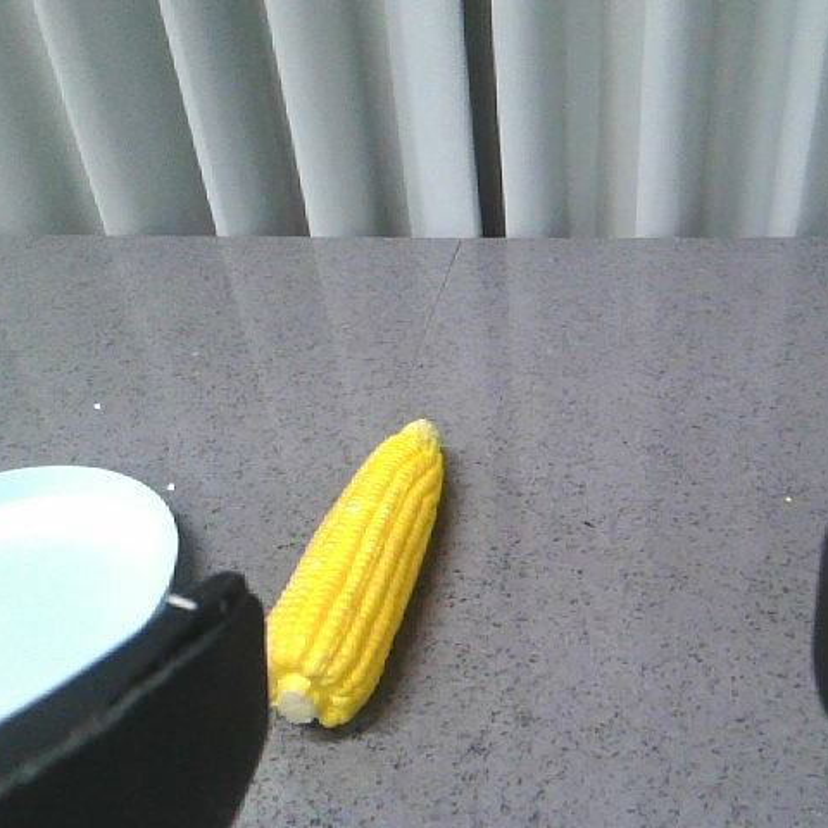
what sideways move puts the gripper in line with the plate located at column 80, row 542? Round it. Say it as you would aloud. Nine inches to the left.
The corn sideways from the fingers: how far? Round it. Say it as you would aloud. Three inches to the left.
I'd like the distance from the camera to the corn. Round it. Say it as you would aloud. Thirteen inches.
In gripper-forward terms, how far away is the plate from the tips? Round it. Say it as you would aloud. Eleven inches.
